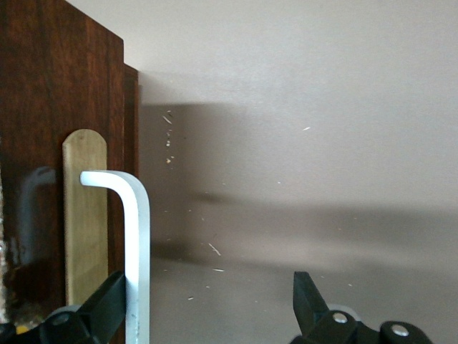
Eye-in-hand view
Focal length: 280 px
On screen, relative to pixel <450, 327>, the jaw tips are higher.
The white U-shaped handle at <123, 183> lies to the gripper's left.
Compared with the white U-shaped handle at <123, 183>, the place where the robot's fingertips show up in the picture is lower.
